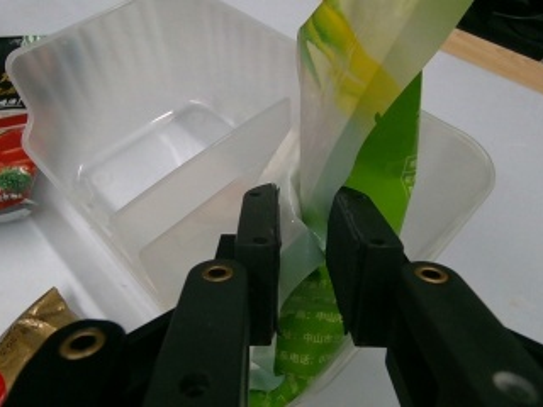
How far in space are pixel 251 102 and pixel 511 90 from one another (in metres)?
0.233

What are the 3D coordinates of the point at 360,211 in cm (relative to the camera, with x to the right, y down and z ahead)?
(2.2, 0.2, 9.0)

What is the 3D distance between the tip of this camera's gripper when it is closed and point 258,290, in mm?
38

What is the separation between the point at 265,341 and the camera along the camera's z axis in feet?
0.265

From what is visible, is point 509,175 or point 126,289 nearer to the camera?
point 126,289

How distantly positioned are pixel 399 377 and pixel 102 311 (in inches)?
7.43

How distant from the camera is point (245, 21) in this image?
0.728 feet

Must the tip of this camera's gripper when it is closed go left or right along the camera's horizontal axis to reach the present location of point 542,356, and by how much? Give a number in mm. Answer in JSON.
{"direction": "right", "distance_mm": 37}

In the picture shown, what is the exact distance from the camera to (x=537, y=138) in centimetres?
28.9

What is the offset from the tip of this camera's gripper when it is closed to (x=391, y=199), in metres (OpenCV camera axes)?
(0.034, -0.008, 0.020)

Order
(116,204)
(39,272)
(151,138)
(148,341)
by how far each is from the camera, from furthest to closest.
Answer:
1. (151,138)
2. (116,204)
3. (39,272)
4. (148,341)

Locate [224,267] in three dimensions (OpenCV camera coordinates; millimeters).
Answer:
(-9, 13, 74)

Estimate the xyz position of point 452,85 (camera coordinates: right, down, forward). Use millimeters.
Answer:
(160, -105, 325)

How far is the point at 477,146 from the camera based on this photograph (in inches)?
6.18

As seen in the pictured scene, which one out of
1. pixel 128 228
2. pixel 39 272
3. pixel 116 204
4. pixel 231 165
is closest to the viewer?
pixel 128 228

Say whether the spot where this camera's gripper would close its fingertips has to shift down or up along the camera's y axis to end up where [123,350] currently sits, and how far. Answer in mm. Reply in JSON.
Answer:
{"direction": "down", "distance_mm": 17}

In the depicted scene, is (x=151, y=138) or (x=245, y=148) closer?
(x=245, y=148)

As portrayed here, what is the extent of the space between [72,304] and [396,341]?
20.2cm

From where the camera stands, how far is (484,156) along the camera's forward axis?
0.154m

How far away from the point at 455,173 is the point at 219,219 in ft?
0.369

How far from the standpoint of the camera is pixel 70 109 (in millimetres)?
243

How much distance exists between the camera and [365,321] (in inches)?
3.11

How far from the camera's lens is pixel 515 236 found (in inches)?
9.41

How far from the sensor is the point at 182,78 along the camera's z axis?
0.940 feet

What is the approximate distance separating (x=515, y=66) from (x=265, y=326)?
1.369 ft

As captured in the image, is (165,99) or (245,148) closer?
(245,148)

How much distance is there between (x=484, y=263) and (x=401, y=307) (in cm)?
19.2
